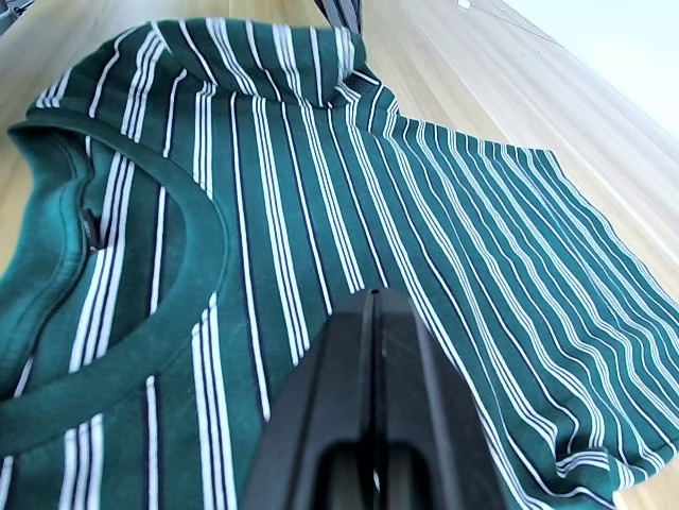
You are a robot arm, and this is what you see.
**Question:** Next: depth of the spot at (x=213, y=66) minus depth of the spot at (x=94, y=120). Roughly is fine. Write numbers in words.
**Answer:** forty-eight millimetres

**Question:** Which is farther out, the spot at (x=136, y=133) or the spot at (x=396, y=201)?
**Answer:** the spot at (x=396, y=201)

**Question:** Looking at this photo, what's the depth of the spot at (x=9, y=273)? Roughly is fine. Write numbers in words.
**Answer:** one hundred twenty-nine millimetres

**Question:** How much more distant than the spot at (x=186, y=405) is the spot at (x=105, y=216)? Roughly is fine. Write numbers in words.
**Answer:** thirty-one millimetres

